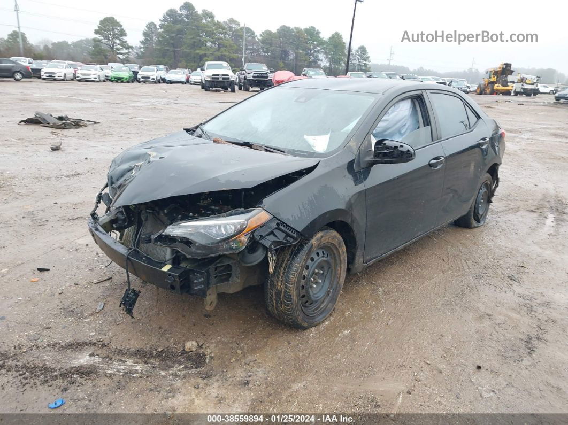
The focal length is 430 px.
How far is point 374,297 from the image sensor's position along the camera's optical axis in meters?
3.67

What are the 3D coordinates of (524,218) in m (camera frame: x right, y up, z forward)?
(3.26, -0.09, 5.83)

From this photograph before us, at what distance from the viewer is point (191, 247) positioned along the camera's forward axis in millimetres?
2555

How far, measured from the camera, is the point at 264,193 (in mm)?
2816

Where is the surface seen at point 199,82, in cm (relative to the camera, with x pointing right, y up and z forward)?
(-779, 1200, 3953)

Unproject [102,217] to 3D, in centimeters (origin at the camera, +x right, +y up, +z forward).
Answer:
(-138, -4, 328)

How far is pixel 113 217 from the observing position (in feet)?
10.5

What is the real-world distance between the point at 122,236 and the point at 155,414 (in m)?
1.39

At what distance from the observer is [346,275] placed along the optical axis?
11.8 ft

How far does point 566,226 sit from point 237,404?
5.10m

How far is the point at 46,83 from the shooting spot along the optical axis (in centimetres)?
2830

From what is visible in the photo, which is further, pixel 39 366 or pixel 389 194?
pixel 389 194

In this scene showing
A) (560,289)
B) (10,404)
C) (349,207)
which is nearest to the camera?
(10,404)

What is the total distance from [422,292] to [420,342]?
0.77 meters

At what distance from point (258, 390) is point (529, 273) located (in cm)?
311

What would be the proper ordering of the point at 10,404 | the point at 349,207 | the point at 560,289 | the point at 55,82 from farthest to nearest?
1. the point at 55,82
2. the point at 560,289
3. the point at 349,207
4. the point at 10,404

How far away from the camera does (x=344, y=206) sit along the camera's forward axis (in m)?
3.06

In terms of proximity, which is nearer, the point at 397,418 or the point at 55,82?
the point at 397,418

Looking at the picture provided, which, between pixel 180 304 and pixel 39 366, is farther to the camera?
pixel 180 304

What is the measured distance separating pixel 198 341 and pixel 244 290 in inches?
27.0

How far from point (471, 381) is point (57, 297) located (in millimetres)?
3103

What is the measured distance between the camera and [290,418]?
7.84 ft

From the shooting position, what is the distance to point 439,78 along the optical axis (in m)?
41.6
